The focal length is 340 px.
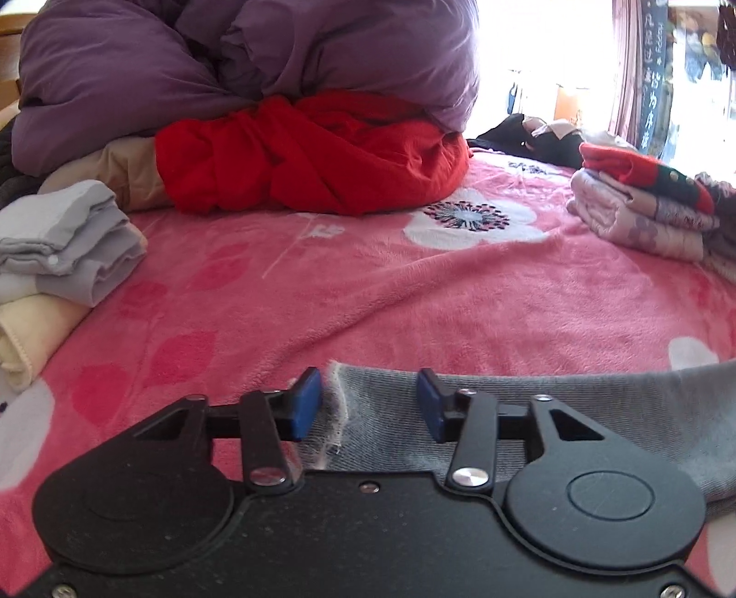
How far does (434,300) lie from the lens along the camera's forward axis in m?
0.243

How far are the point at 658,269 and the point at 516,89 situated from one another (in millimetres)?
3123

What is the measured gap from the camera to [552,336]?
21.6cm

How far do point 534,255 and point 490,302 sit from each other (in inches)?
4.42

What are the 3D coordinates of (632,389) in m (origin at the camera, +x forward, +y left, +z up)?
(0.140, -0.142, -0.050)

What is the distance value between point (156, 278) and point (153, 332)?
72mm

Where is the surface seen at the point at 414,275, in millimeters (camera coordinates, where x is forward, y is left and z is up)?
(256, -34, 16)

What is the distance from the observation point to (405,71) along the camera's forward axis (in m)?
0.345

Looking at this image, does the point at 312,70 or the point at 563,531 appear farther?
the point at 312,70

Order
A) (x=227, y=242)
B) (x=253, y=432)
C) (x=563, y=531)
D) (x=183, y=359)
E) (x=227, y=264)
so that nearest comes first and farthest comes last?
(x=563, y=531) → (x=253, y=432) → (x=183, y=359) → (x=227, y=264) → (x=227, y=242)

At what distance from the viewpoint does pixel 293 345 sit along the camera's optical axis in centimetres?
19.8

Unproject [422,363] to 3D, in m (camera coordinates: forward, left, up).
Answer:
(0.196, -0.030, -0.039)

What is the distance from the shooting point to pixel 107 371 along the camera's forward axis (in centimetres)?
16.4

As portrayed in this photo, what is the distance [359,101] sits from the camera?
37.9cm

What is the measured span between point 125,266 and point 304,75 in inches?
12.56

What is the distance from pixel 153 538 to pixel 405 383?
13.0 cm

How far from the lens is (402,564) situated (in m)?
0.041

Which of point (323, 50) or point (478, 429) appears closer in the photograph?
point (478, 429)

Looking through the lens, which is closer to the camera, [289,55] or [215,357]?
[215,357]

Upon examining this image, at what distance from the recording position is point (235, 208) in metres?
0.351

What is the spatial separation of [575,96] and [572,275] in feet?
10.504

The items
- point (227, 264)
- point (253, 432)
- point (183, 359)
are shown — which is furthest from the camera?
point (227, 264)

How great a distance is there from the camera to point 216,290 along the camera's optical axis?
24.1 centimetres
